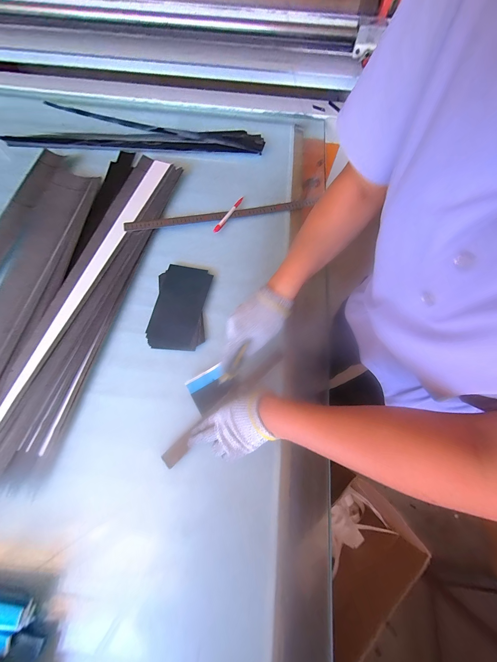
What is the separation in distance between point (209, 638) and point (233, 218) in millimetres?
798

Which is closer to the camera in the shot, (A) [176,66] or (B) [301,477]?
(B) [301,477]

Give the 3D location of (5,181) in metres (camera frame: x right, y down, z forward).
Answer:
(-0.682, -0.420, 0.635)

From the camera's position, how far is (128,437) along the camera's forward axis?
43.7 centimetres

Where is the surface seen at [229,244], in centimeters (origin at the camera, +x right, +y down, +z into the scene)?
(-4.9, -21.9, 57.2)

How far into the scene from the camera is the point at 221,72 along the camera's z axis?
691 mm

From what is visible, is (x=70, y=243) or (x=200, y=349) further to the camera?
(x=70, y=243)

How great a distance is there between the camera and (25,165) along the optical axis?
66.0 centimetres

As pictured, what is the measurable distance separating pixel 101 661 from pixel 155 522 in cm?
17.2

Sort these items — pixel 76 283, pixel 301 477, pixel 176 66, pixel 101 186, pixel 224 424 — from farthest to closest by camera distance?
pixel 176 66, pixel 101 186, pixel 76 283, pixel 301 477, pixel 224 424

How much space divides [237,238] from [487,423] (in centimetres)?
55.2

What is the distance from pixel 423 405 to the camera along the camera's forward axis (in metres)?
0.355

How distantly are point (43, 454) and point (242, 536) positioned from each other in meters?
0.384

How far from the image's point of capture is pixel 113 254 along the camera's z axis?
21.02 inches

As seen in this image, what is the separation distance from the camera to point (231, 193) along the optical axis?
26.58 inches

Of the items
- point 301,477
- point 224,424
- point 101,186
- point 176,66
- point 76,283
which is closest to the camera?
point 224,424

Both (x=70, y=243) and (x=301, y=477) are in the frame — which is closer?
(x=301, y=477)

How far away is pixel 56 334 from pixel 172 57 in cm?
86.4

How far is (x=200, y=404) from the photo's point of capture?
0.431 metres

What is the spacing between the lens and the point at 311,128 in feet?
2.507

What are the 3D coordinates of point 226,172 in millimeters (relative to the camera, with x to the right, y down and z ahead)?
(-65, -470, 667)

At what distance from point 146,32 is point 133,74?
159 millimetres

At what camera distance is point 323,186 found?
2.929 ft
